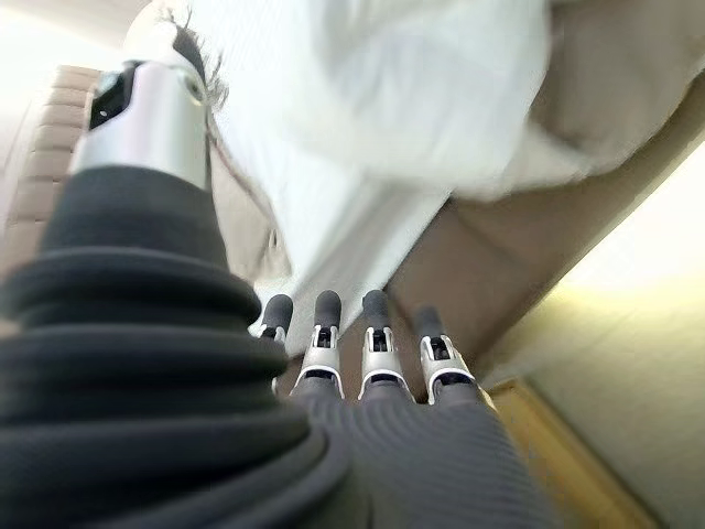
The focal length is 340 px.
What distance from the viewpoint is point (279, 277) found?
53.8 centimetres

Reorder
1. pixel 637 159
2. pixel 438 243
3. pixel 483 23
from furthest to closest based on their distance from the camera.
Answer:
pixel 438 243 → pixel 637 159 → pixel 483 23

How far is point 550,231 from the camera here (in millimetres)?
407

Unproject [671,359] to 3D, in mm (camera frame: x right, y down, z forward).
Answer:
(439, 152, 452)

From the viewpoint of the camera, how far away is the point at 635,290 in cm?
48.9

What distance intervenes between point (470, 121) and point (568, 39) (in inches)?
4.68

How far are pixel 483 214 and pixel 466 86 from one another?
9.35 inches

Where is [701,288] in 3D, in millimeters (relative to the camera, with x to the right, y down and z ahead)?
(467, 59, 441)

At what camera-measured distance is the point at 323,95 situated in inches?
11.43

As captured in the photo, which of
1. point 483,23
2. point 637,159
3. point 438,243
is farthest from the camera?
point 438,243

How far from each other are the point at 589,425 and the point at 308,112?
1.890 feet

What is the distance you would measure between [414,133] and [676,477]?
0.55 m

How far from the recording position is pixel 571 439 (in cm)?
48.6

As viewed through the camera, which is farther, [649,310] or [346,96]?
[649,310]

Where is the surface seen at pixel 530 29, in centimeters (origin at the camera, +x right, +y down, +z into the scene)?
(14.4, -15.3, 25.4)

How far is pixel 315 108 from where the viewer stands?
1.009ft

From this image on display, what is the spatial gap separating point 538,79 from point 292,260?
14.22 inches

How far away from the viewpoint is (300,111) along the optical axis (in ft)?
1.08

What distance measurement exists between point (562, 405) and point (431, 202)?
1.202 ft

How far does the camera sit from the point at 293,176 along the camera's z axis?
0.51 metres

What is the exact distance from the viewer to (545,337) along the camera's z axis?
0.55 metres

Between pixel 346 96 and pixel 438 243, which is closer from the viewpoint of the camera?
pixel 346 96

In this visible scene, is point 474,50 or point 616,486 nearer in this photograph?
point 474,50
